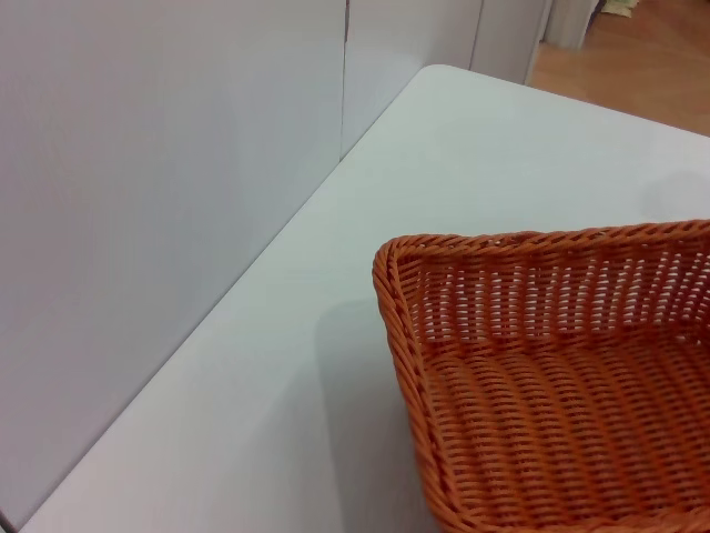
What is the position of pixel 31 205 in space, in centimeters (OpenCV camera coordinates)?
(-14.7, -3.0, 31.7)

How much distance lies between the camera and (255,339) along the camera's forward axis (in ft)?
1.61

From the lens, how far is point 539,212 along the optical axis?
1.971 ft

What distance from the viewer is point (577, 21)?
98.89 inches

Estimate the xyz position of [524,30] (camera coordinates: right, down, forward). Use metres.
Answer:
(0.326, -0.441, 1.258)

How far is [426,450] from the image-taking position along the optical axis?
34.3 cm

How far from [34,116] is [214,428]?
0.742ft

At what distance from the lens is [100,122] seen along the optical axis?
33.9 cm

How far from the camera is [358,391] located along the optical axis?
463 millimetres

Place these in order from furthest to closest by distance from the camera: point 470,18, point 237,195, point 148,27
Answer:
point 470,18
point 237,195
point 148,27

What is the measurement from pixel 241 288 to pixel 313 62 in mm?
184

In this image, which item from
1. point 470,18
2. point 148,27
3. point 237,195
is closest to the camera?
point 148,27

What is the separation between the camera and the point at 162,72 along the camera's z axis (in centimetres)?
36.8

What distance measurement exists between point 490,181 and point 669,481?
1.014ft

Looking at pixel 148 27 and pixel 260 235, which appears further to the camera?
pixel 260 235

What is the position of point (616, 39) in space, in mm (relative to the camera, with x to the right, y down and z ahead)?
(1030, -884, 2620)

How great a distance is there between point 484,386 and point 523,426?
36mm

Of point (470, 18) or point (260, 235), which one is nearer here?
point (260, 235)

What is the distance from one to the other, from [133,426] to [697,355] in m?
0.39

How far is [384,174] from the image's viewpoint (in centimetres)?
63.3

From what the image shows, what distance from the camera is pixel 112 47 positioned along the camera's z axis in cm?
32.9

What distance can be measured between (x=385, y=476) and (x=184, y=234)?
0.658 feet
